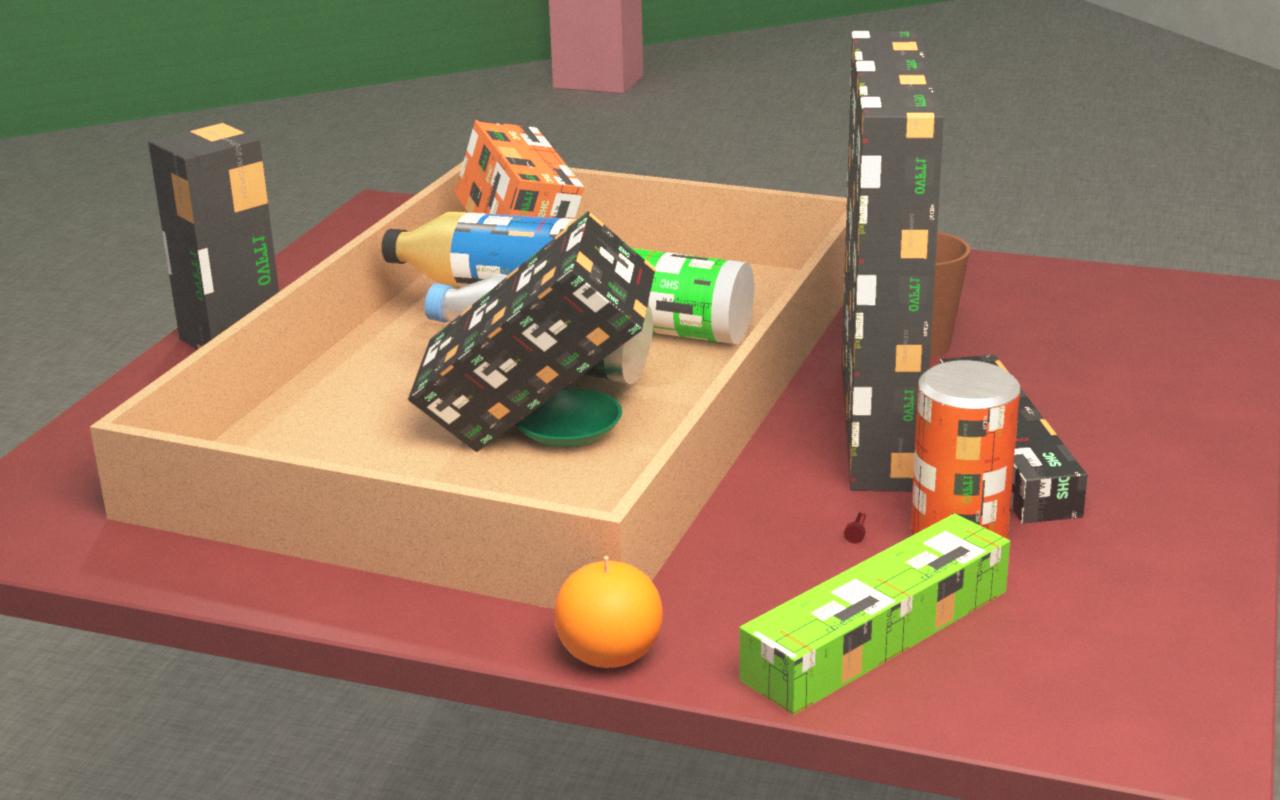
Of the bowl at (572, 418) and the box at (871, 612), the more distant from the viewpoint is the bowl.
To fit around the box at (871, 612), the fingers should spread 59 mm.
The distance from the camera to the bolt is 1197 mm.
